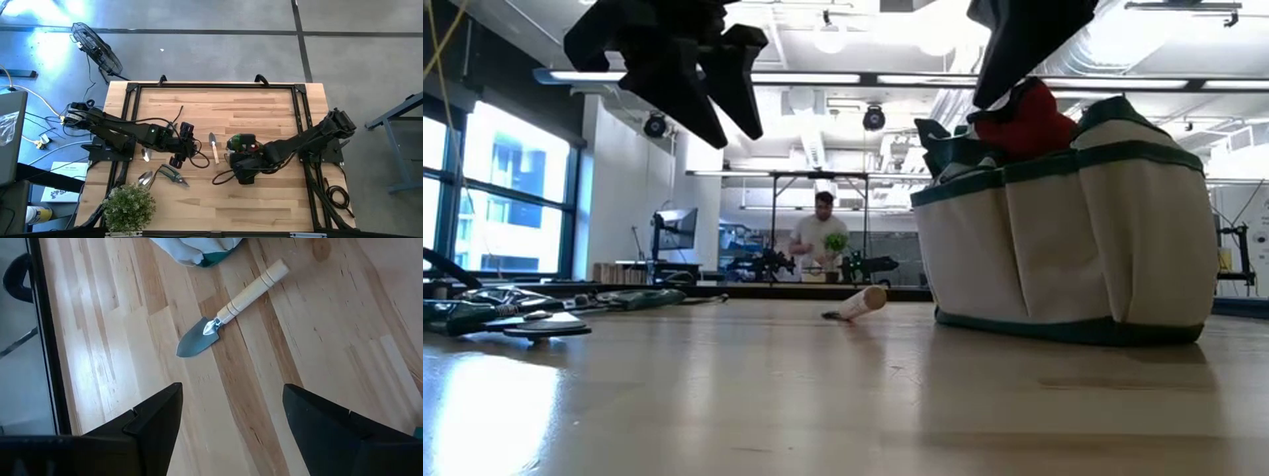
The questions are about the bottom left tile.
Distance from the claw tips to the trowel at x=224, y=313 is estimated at 6.4 in.
